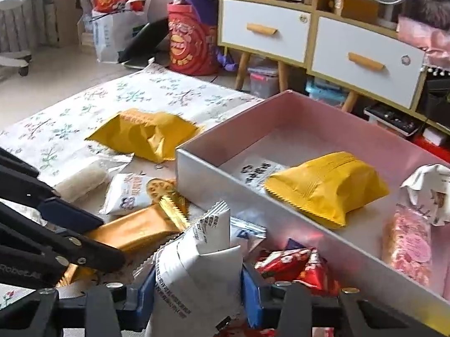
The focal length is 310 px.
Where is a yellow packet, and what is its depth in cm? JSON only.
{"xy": [152, 136], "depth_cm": 29.9}
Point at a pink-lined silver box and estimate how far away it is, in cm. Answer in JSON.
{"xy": [289, 128], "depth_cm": 36.6}
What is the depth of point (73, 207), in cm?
21.2
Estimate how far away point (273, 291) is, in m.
0.099
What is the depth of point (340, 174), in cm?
22.0
